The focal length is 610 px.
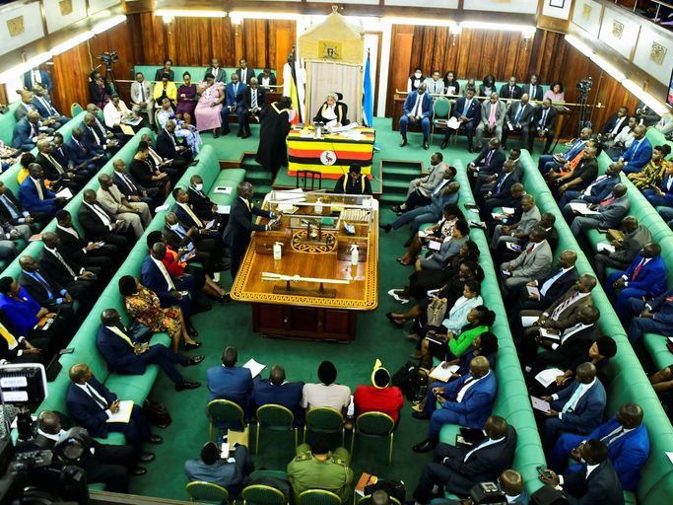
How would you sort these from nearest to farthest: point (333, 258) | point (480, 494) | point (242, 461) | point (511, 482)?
point (480, 494) → point (511, 482) → point (242, 461) → point (333, 258)

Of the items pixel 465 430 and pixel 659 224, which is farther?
pixel 659 224

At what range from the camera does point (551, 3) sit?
1384 centimetres

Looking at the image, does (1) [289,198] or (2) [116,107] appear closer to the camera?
(1) [289,198]

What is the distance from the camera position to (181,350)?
7.46 meters

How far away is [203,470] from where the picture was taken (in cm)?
489

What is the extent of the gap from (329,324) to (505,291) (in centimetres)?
236

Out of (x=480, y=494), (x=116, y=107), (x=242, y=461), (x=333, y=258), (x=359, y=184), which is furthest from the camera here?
(x=116, y=107)

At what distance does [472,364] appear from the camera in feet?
18.6

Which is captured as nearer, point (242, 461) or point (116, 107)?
point (242, 461)

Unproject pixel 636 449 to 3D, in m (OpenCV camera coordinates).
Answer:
(2.42, 1.59, 5.00)

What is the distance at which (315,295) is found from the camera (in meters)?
7.36

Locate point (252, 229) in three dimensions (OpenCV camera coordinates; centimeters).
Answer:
(-115, -32, 825)

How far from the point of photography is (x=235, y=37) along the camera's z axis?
593 inches

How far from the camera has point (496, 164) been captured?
35.7ft

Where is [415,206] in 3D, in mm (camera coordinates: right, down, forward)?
(1332, -777, 10327)

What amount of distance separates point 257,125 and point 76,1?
451 cm

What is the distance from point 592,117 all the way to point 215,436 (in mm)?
11033

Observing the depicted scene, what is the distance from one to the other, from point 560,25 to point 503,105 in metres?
2.81

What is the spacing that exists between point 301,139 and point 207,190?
195 cm

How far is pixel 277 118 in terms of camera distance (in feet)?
37.2

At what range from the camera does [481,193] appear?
10358mm

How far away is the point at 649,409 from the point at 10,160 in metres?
9.62
